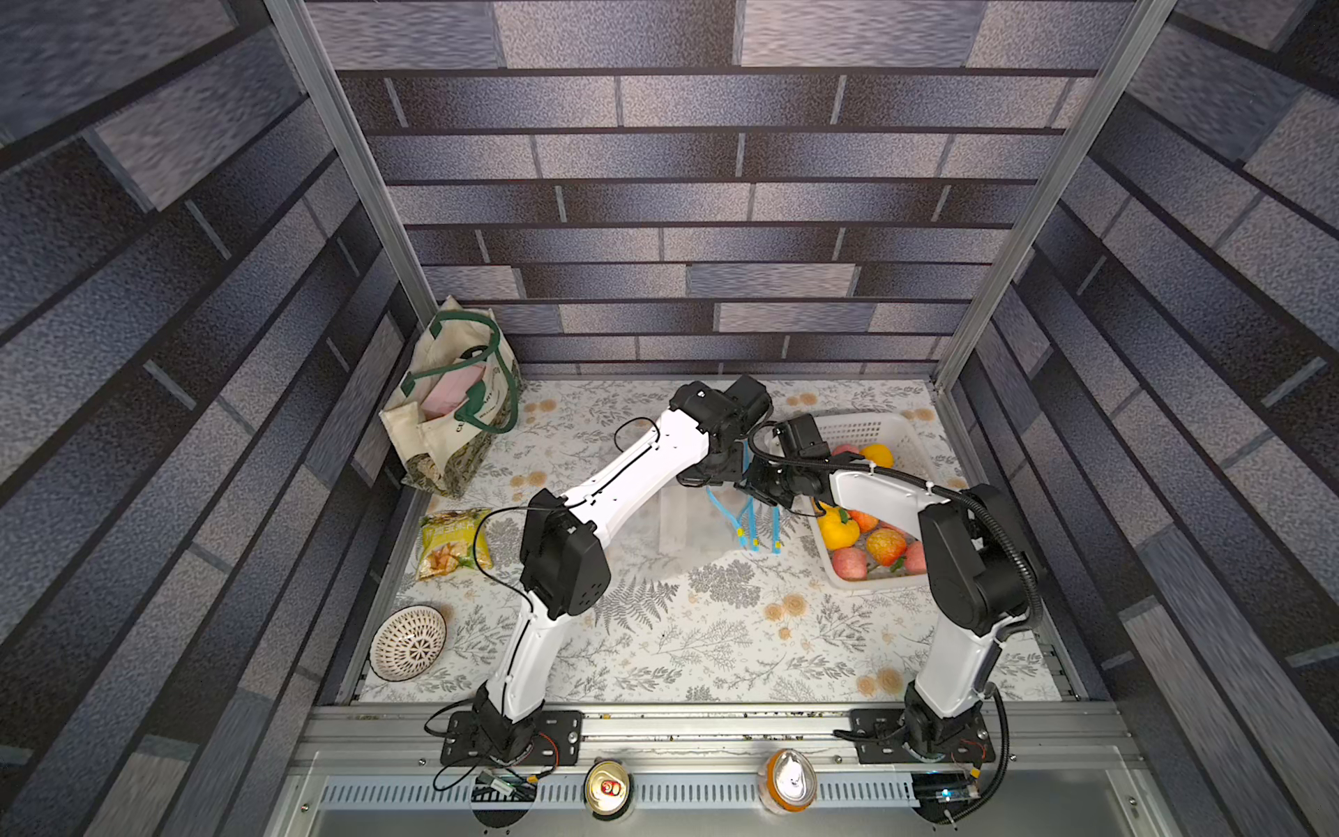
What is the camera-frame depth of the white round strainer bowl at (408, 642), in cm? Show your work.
Edge pixels: (408, 605), (408, 680)
Actual size ≈ 11.4 cm
Apparent size = 680 - 605 = 75 px
Focal length ≈ 510 px
Depth = focal length · actual size / apparent size = 510 · 11.4 / 75 = 77.5 cm
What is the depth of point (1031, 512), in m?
0.968
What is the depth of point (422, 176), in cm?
89.8
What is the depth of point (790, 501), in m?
0.900
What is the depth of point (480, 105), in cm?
81.5
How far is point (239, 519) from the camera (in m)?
0.642
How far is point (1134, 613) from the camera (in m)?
0.748
